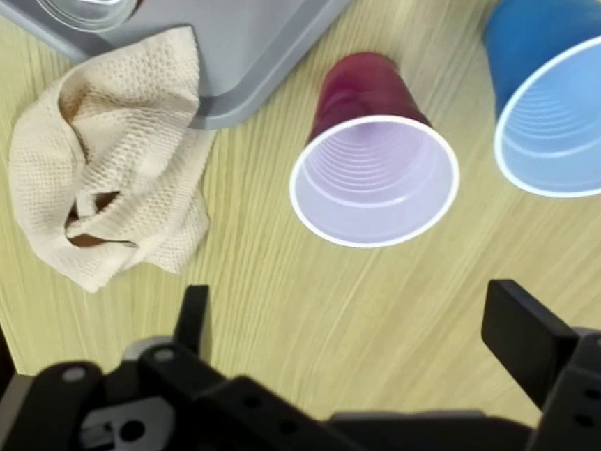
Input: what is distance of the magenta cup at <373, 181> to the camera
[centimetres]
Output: 34.6
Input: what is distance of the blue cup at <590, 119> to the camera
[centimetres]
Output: 29.8
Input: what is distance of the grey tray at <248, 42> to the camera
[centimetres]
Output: 35.2
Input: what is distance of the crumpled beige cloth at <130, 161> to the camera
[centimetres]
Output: 35.7
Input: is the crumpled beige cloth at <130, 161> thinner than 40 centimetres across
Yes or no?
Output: Yes
